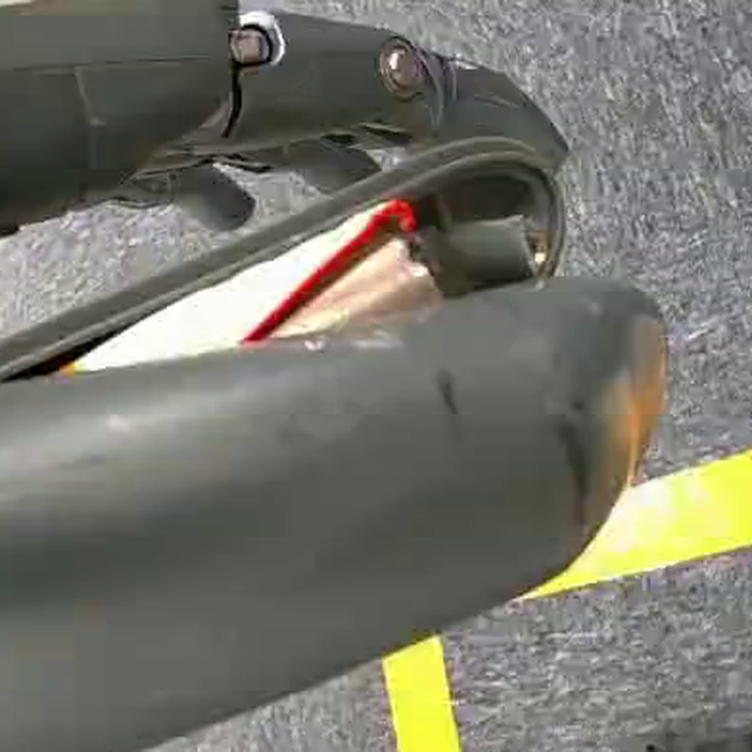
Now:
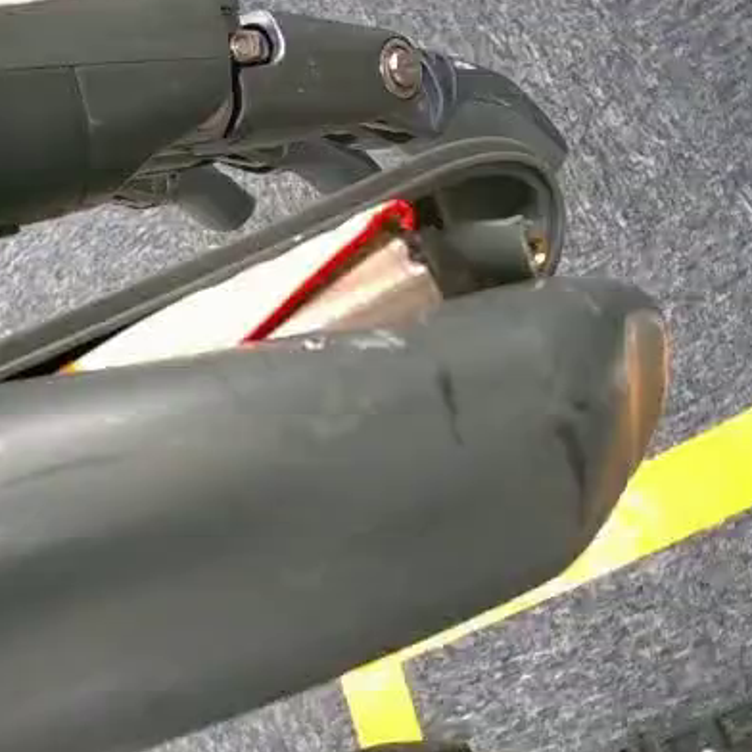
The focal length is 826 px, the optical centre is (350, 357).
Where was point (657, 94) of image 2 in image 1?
out of view
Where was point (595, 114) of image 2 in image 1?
[721, 77]
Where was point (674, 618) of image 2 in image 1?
[724, 624]
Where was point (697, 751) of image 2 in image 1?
out of view
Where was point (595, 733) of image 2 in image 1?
[624, 723]
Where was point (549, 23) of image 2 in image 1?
out of view
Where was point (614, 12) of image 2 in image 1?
out of view
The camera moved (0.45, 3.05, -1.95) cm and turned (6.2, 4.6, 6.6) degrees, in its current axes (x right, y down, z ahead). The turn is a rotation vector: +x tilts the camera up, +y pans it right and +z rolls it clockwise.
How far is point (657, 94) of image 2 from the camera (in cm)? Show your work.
Same point in image 1: out of view, so can't triangulate
Depth ≈ 64.6 cm
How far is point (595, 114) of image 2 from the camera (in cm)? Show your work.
Same point in image 1: (721, 77)
Lens distortion: small
With the camera's turn undone = (721, 77) rotated by (-6.2, -4.6, -6.6) degrees = (607, 146)
Disparity in y = 146 − 114 = 32 px
Pixels from centre = 146 − 357 = -211 px
Depth = (focal length × move down − pixels from centre × move ahead) ÷ disparity = (826 × 3.05 − (-211) × (-1.95)) ÷ 32 = (2519.3 − 411.45) ÷ 32 = 2107.85 ÷ 32 = 65.9 cm
